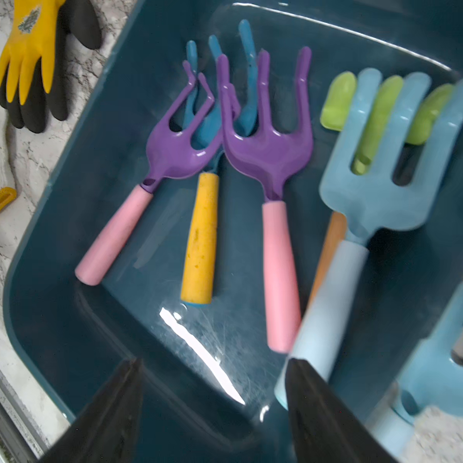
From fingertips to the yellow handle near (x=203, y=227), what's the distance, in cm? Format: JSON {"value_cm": 12.6}
